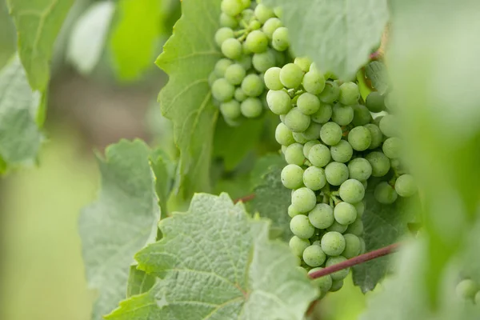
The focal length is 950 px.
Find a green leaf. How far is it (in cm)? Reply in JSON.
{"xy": [382, 234], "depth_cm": 47.8}
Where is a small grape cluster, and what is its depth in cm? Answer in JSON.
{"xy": [325, 162], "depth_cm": 44.1}
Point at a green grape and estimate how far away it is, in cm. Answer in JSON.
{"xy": [322, 282], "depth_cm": 43.9}
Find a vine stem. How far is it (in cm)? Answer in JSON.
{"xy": [356, 261], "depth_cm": 43.6}
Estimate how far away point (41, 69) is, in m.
0.56
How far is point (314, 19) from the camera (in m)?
0.40
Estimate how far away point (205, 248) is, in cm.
45.2
